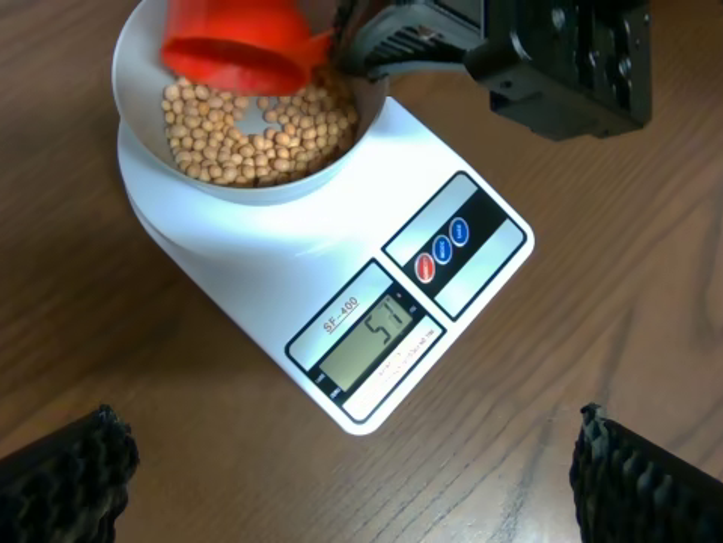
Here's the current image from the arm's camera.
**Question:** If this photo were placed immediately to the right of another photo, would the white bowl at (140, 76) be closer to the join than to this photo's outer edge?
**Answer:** yes

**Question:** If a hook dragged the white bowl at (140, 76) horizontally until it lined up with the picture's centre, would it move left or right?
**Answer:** right

